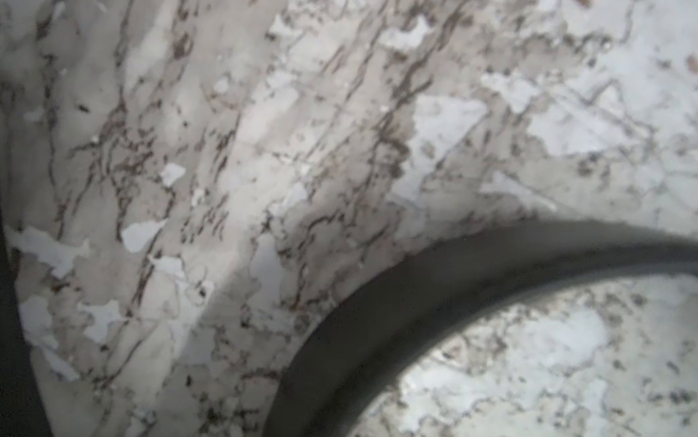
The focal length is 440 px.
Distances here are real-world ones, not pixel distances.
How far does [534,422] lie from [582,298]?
0.087 feet

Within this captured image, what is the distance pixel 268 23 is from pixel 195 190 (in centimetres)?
3.4

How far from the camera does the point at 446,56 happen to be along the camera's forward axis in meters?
0.094

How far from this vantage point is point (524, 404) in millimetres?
105

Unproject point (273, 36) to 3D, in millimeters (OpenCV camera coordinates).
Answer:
(-15, -34, 87)

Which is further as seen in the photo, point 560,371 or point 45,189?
point 560,371

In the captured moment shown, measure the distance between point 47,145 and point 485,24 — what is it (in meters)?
0.090

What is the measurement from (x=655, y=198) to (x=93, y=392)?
0.401 ft

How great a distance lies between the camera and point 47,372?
0.278 feet

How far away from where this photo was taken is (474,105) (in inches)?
3.78

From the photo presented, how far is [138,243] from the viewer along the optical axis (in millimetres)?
86

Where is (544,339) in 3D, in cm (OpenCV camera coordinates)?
(3.8, 2.4, 10.4)

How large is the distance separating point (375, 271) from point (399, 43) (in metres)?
0.043

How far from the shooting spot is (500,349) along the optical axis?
103 millimetres

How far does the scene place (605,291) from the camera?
10.5 cm

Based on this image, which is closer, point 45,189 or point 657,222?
point 45,189

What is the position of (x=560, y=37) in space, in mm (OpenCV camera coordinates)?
(39, -33, 98)

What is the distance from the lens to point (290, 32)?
0.088m

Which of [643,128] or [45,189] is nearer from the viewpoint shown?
[45,189]

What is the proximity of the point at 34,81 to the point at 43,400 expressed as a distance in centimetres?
6.4

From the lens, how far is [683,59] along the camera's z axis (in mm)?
103
